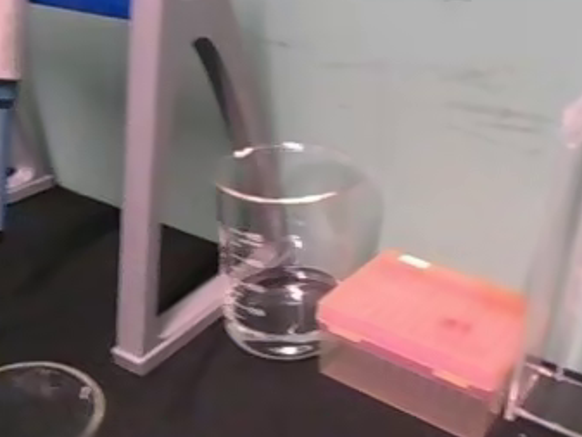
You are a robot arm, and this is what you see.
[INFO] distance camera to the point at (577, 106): 0.314 m
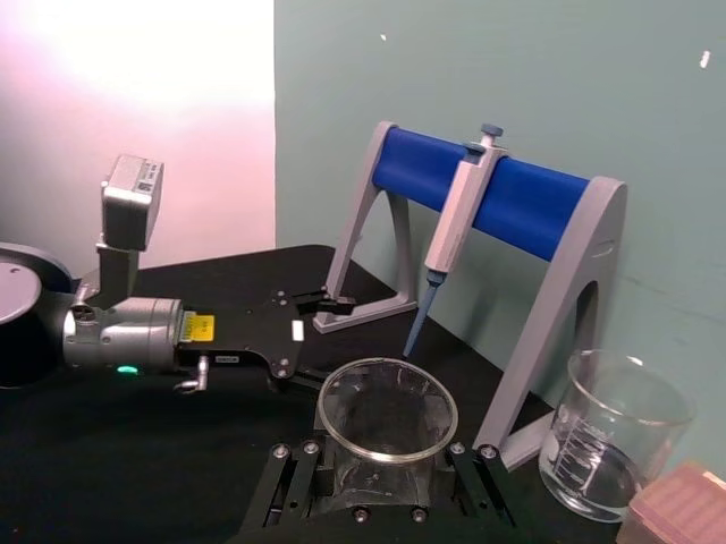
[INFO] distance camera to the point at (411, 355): 0.570 m
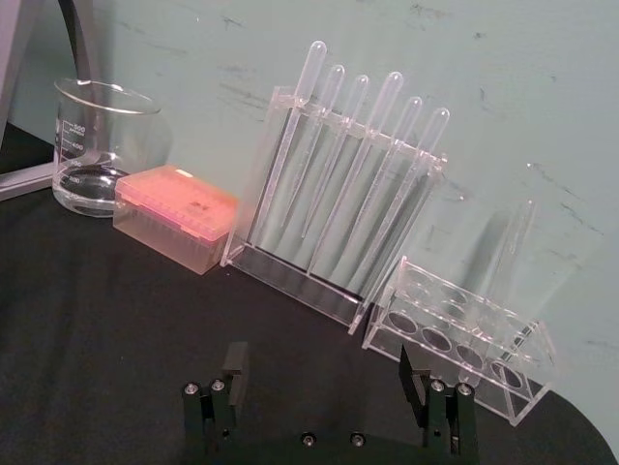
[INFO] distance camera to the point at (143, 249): 0.375 m
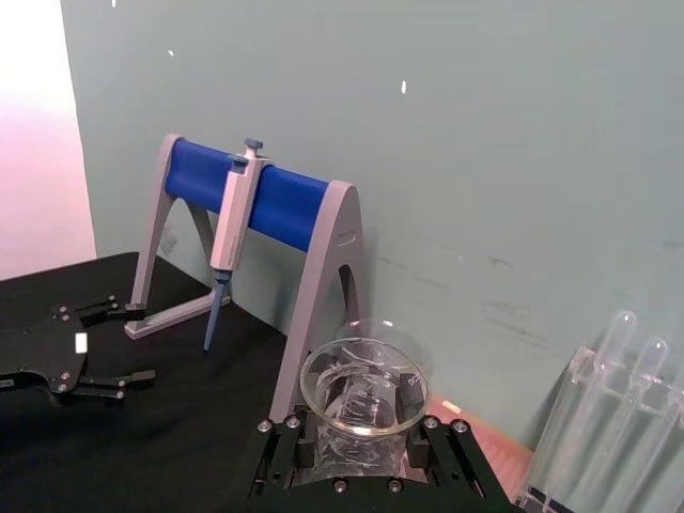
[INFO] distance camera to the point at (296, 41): 0.484 m
